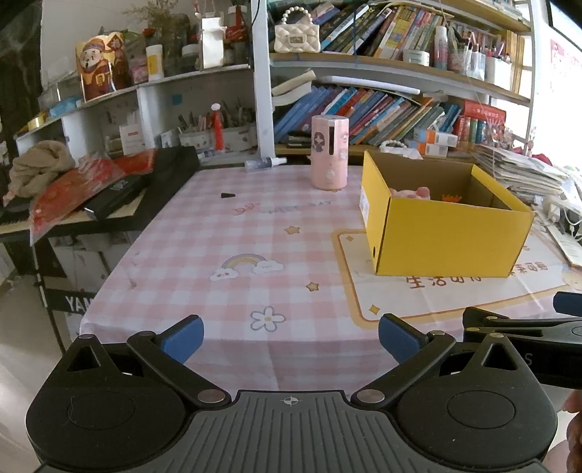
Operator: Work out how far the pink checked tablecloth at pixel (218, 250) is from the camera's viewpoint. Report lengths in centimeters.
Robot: 42.6 cm
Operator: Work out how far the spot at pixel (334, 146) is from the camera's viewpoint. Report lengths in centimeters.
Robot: 54.9 cm
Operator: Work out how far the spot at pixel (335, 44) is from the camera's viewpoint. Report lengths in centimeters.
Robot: 61.8 cm
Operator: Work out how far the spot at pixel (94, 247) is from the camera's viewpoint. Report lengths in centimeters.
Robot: 101.6 cm
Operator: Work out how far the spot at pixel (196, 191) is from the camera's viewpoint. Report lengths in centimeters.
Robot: 63.8 cm
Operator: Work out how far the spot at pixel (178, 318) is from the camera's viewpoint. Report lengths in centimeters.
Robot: 31.1 cm
